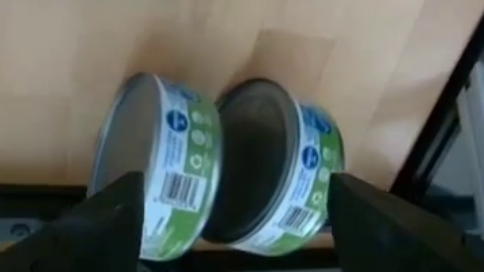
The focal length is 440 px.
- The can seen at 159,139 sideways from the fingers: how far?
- left by 0.020 m
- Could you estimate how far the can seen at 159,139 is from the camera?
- approx. 0.177 m
